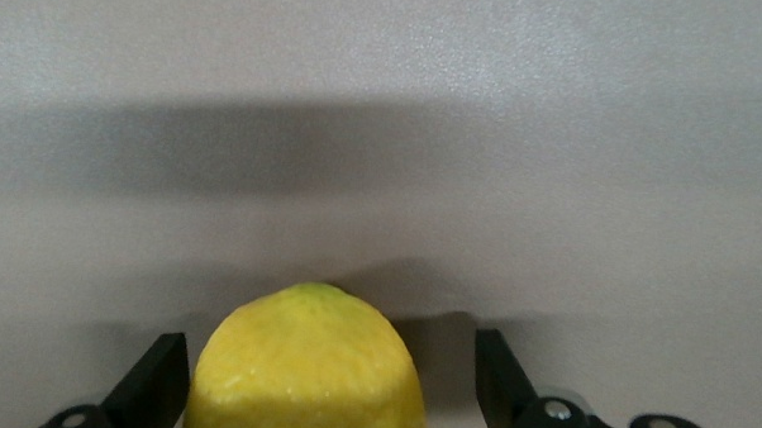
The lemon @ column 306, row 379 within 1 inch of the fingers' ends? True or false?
false
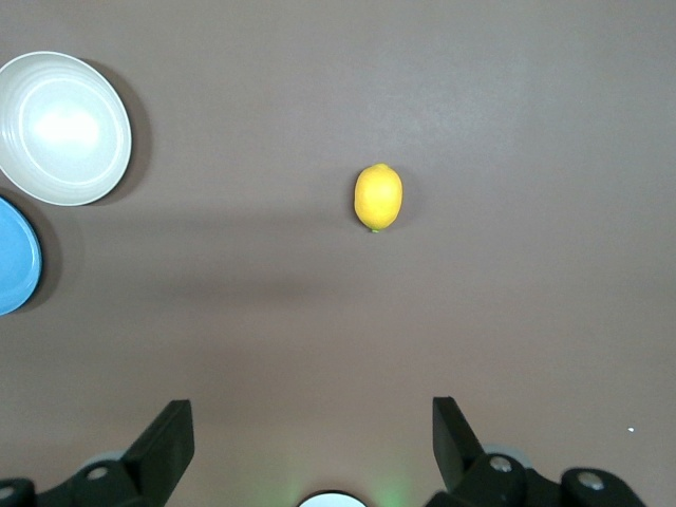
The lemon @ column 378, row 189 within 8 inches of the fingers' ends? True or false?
false
